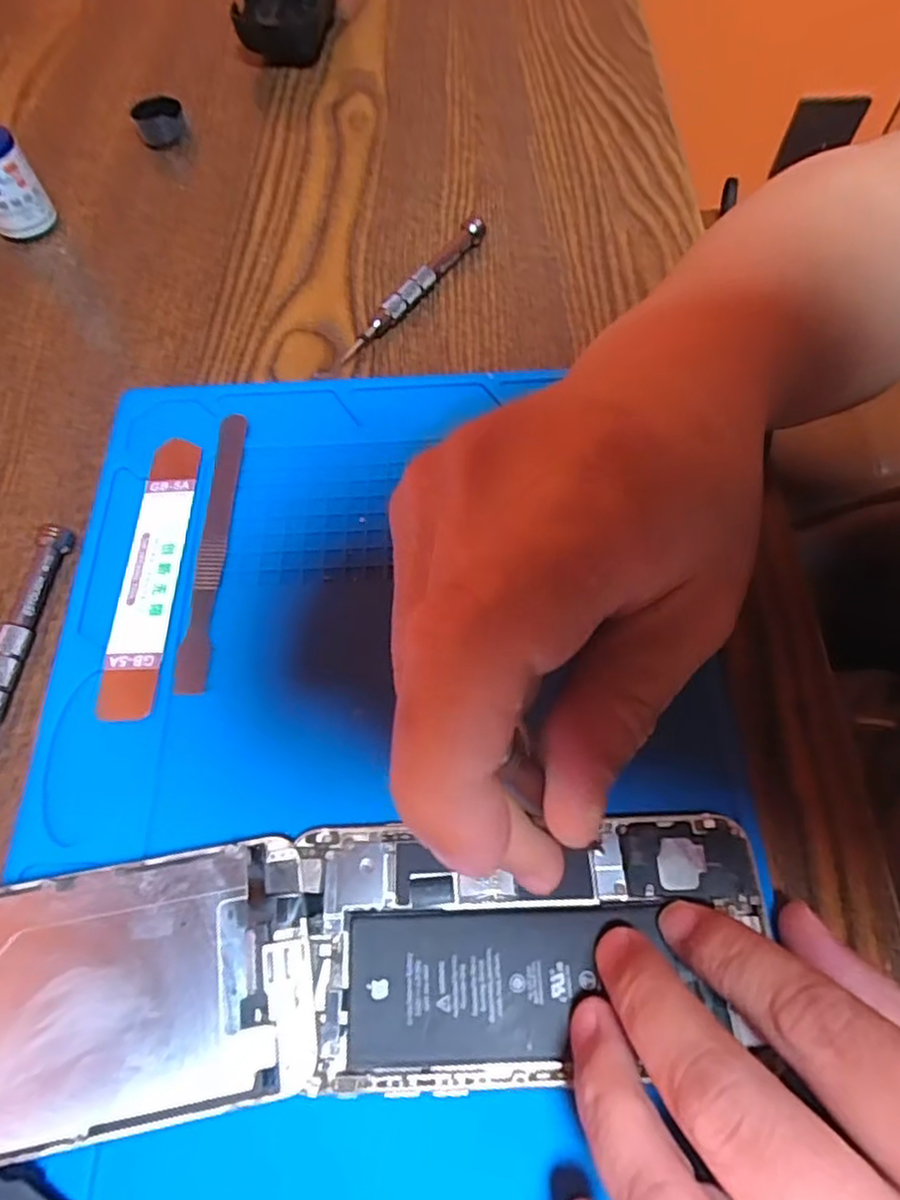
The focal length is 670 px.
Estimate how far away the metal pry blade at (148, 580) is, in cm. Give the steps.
Edge pixels: (177, 439), (121, 721)
Real size parallel to the image plane ≈ 10.7 cm
Apparent size = sqrt((177 - 121)^2 + (721 - 439)^2) = 288 px
Depth = focal length * real size / apparent size = 670 * 10.7 / 288 = 24.9 cm
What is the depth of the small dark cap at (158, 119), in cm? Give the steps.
Edge pixels: (131, 119), (186, 119)
Real size parallel to the image plane ≈ 3.1 cm
Apparent size = 186 - 131 = 55 px
Depth = focal length * real size / apparent size = 670 * 3.1 / 55 = 37.8 cm
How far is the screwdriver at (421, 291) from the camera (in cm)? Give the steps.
Edge pixels: (339, 364), (485, 221)
Real size parallel to the image plane ≈ 9.5 cm
Apparent size = sqrt((485 - 339)^2 + (364 - 221)^2) = 204 px
Depth = focal length * real size / apparent size = 670 * 9.5 / 204 = 31.2 cm
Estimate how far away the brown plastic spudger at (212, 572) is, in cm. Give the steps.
Edge pixels: (234, 415), (188, 696)
Real size parallel to the image plane ≈ 10.8 cm
Apparent size = sqrt((234 - 188)^2 + (696 - 415)^2) = 285 px
Depth = focal length * real size / apparent size = 670 * 10.8 / 285 = 25.4 cm
